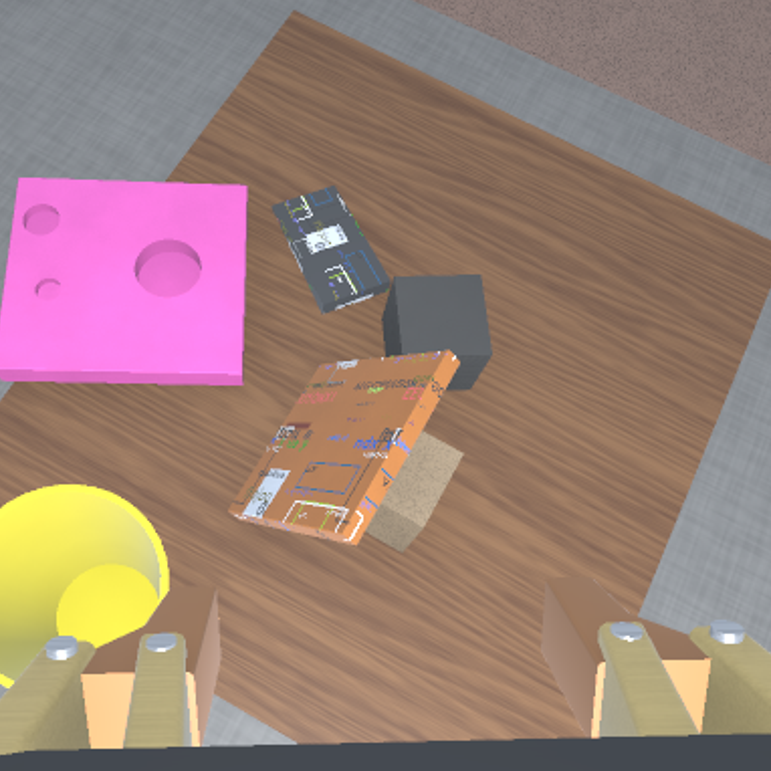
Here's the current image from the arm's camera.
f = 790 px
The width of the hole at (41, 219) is 2 centimeters.
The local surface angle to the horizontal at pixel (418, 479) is 0°.
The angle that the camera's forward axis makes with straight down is 25°.
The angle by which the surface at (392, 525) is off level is 90°.
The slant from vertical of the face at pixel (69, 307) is 89°.
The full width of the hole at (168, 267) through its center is 4 centimeters.
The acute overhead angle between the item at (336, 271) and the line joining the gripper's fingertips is 68°.
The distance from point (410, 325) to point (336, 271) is 7 centimeters.
